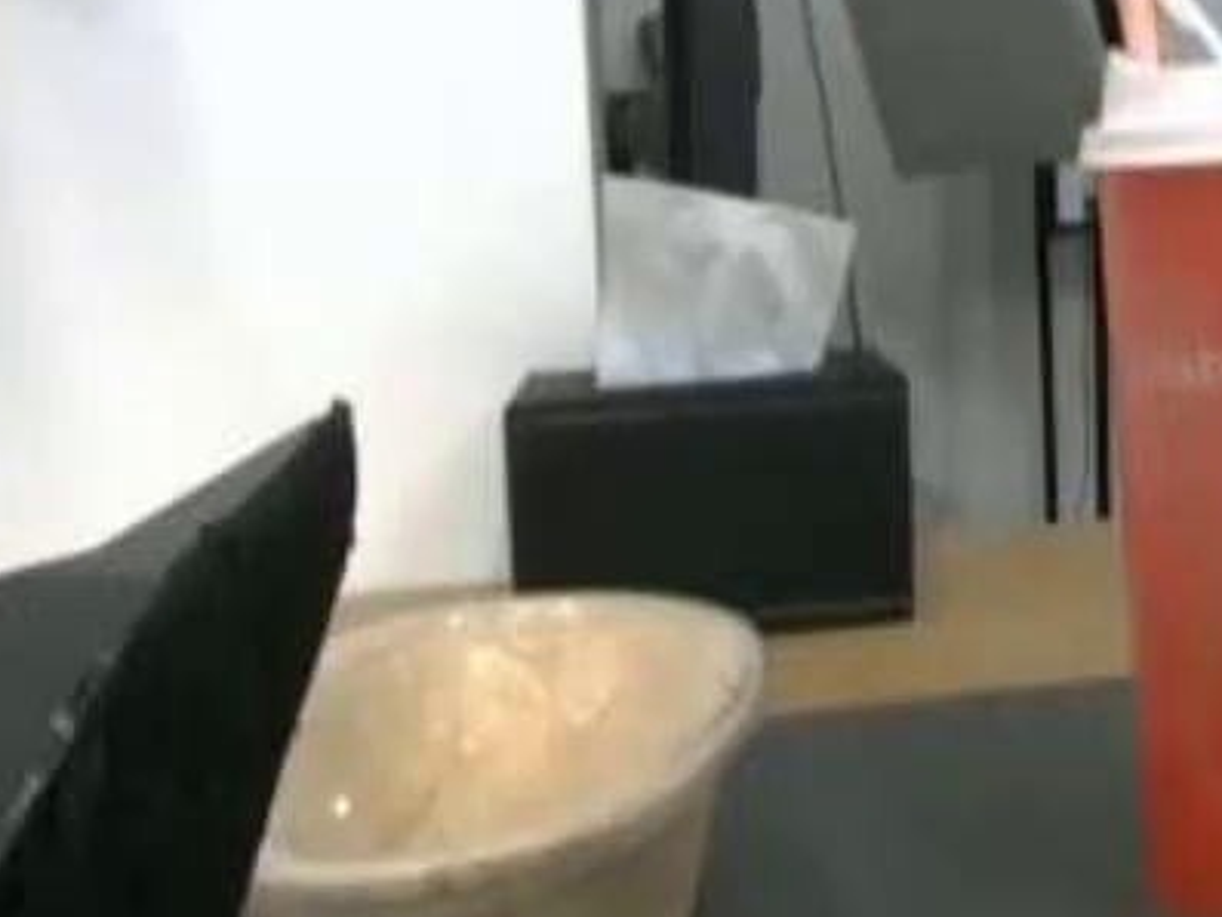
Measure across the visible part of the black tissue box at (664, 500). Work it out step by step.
Physical size ≈ 19.2 cm
Edge pixels: (508, 510), (908, 485)
Apparent size = sqrt((908 - 508)^2 + (510 - 485)^2) = 401 px
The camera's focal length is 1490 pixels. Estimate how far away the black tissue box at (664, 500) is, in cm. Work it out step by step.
Depth = focal length * physical size / apparent size = 1490 * 19.2 / 401 = 71.3 cm
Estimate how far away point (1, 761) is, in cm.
8.5
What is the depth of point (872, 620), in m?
0.732
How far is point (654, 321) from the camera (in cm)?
75.1
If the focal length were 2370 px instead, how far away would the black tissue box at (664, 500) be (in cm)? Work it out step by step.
Depth = focal length * physical size / apparent size = 2370 * 19.2 / 401 = 113.5 cm
